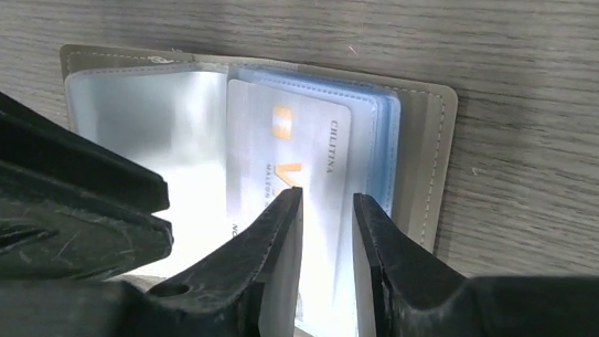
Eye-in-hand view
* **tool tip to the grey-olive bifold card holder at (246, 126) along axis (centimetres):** 3.2
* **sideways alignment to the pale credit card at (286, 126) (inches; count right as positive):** -0.5
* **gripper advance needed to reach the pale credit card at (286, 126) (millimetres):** 27
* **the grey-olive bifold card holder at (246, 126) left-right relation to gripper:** left
